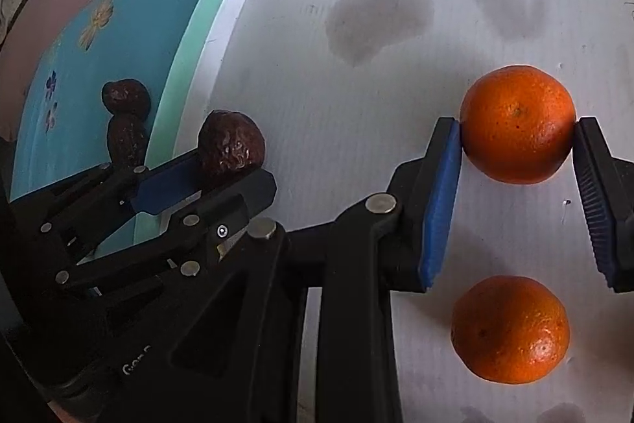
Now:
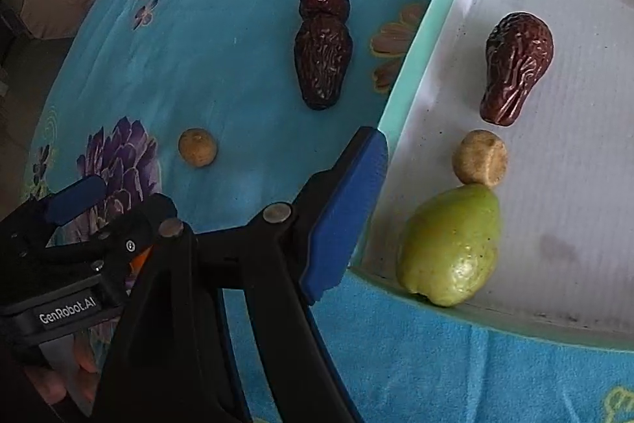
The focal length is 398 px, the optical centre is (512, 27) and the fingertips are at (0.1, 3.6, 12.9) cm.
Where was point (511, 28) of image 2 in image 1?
[203, 136]
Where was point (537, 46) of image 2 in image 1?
[227, 152]
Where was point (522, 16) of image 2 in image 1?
[215, 117]
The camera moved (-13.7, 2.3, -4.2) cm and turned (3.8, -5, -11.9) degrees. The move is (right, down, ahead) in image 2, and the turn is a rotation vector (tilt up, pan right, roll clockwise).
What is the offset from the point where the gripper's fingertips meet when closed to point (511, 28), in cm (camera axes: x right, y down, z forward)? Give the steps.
In image 1: (203, 136)
Lens distortion: too large to triangulate
Depth ≈ 18.7 cm
Right of the camera = (x − centre x) × depth ÷ focal length = (511 − 512) × 18.7 ÷ 398 = 0.0 cm
Down from the camera = (y − centre y) × depth ÷ focal length = (28 − 27) × 18.7 ÷ 398 = 0.0 cm
Offset = (right, down, depth) − fingertips = (0.0, 0.0, 18.7) − (0.1, 3.6, 12.9) = (-0.1, -3.6, 5.8) cm
Between the fingers? no
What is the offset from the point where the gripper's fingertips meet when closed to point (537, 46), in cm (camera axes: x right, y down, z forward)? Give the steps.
In image 1: (227, 152)
Lens distortion: too large to triangulate
Depth ≈ 18.3 cm
Right of the camera = (x − centre x) × depth ÷ focal length = (537 − 512) × 18.3 ÷ 398 = 1.1 cm
Down from the camera = (y − centre y) × depth ÷ focal length = (46 − 27) × 18.3 ÷ 398 = 0.9 cm
Offset = (right, down, depth) − fingertips = (1.1, 0.9, 18.3) − (0.1, 3.6, 12.9) = (1.0, -2.7, 5.4) cm
Between the fingers? no
